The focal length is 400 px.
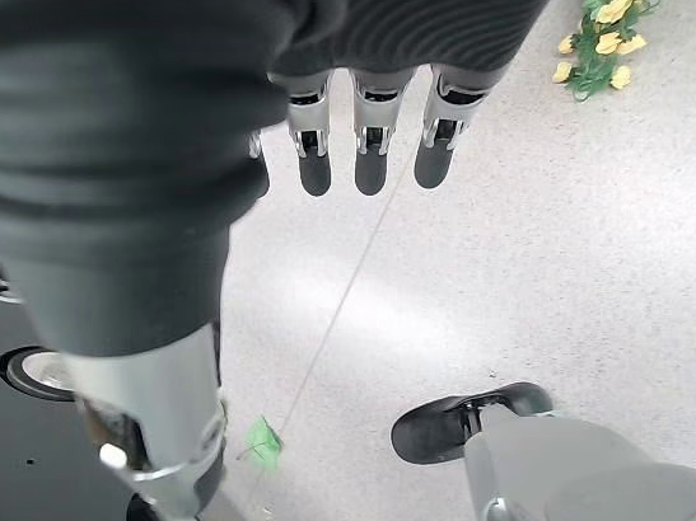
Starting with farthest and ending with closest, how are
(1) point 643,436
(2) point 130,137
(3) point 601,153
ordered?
(3) point 601,153
(1) point 643,436
(2) point 130,137

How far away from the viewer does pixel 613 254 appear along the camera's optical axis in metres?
0.465

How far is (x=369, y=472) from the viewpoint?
522mm

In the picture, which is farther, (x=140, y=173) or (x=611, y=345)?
(x=611, y=345)

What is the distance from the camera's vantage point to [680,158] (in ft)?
1.502

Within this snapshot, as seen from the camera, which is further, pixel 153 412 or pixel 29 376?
pixel 29 376

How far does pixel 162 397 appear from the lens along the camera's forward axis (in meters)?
0.065

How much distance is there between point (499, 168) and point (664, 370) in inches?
11.24

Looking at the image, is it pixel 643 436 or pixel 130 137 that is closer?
pixel 130 137

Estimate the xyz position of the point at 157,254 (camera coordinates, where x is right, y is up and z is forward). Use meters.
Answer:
(-0.026, 0.001, 0.054)

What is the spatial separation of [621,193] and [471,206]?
15.7 cm

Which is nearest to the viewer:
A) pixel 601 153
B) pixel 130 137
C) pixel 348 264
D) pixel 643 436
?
pixel 130 137

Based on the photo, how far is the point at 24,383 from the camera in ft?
2.087

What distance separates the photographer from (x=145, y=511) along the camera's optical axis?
22.05 inches

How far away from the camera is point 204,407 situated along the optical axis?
2.84 inches

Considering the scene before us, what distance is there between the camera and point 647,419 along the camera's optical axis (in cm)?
41.9

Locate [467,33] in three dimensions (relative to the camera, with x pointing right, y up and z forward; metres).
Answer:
(0.025, 0.047, 0.090)

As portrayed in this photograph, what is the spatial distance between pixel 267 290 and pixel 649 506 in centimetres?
56.3

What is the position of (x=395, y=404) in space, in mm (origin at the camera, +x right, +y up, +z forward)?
(62, -193, 531)

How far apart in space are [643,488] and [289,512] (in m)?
0.488

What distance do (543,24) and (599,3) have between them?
11.3cm

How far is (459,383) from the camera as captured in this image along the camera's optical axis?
50.4 centimetres

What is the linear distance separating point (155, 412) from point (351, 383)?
20.65 inches
